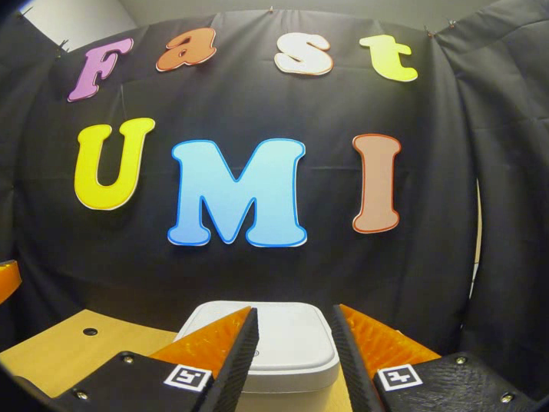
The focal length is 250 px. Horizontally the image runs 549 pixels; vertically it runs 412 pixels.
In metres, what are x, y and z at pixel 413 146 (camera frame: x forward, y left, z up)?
(0.615, -0.401, 0.198)

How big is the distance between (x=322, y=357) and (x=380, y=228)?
0.470m

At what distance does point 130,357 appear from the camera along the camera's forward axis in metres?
0.065

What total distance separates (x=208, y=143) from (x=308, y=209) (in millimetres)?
313

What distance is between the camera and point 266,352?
0.230 m

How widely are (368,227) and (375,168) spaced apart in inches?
6.96

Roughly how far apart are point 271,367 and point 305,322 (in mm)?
119

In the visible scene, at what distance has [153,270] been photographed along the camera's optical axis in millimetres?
606

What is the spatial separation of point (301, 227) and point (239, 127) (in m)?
0.326

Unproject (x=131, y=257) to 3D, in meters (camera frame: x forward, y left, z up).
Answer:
(0.604, 0.411, -0.166)

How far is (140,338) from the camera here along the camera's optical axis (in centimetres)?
57.1

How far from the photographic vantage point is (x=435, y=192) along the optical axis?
60.4 centimetres

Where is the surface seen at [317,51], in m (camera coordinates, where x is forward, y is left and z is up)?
(0.639, -0.125, 0.564)

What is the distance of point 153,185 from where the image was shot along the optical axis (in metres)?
0.598

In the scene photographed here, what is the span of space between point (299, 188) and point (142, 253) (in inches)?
18.59

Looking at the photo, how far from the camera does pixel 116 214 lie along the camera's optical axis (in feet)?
1.959

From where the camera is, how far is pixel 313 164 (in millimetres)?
593

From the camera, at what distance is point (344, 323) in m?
0.115
